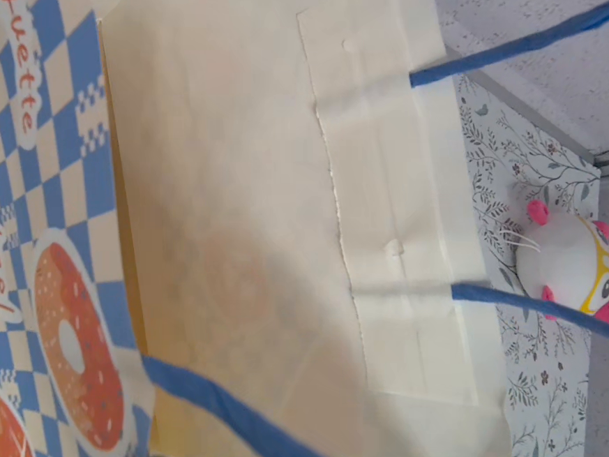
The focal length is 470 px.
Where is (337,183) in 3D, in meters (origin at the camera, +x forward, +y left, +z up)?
(0.202, -0.010, 0.017)

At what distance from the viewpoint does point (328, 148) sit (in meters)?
0.202

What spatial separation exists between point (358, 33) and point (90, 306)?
14.1 cm

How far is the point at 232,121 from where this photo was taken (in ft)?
0.733

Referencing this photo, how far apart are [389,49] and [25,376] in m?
0.160

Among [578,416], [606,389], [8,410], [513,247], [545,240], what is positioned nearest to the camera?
[8,410]

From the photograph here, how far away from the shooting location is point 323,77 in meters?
0.195

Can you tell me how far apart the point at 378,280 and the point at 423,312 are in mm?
21

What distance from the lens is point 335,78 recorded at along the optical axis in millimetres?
193

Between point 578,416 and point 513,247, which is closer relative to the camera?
point 513,247

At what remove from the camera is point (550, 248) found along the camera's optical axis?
2.249ft

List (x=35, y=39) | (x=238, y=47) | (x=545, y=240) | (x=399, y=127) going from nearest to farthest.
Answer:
(x=35, y=39) < (x=399, y=127) < (x=238, y=47) < (x=545, y=240)

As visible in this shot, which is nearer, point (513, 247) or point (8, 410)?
point (8, 410)

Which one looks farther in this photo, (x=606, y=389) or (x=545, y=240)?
(x=606, y=389)

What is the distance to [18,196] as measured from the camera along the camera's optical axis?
10.1cm

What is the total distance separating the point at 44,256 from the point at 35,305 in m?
0.018

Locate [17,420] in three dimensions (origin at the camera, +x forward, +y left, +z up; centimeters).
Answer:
(12.5, 8.6, -5.6)

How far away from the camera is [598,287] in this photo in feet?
2.226

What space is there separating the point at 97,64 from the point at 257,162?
0.149m

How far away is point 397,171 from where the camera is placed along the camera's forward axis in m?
0.192

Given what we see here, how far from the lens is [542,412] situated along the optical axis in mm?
749

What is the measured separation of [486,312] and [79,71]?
164mm

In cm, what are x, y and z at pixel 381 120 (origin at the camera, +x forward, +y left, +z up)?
(19.0, -2.5, 3.7)
